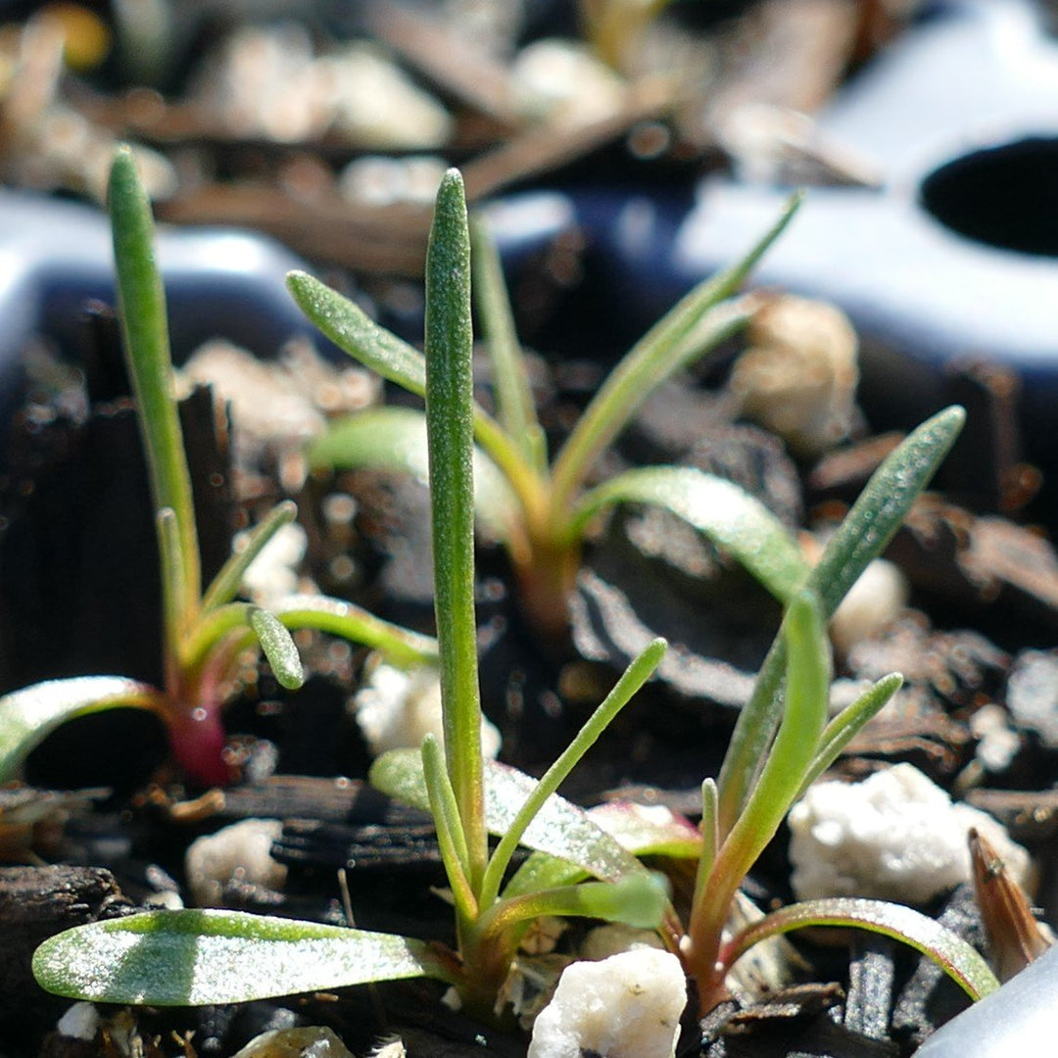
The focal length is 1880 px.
the white pebble in soil at <889, 841> depth (centimeters): 6
straight-line distance the narrow green leaf at <457, 503> to the white pebble in soil at <889, 841> (centimeters): 2
estimated depth of the narrow green leaf at <457, 503> (centimeters): 6
sensor-to-cotyledon leaf at <220, 959> distance (centimeters): 5
depth reading for pixel <46, 817> (centimeters): 6
viewer distance to pixel <1011, 817> (centimeters): 7
depth to pixel <1016, 717> (centimeters): 7
range to pixel <864, 811> (centimeters): 6
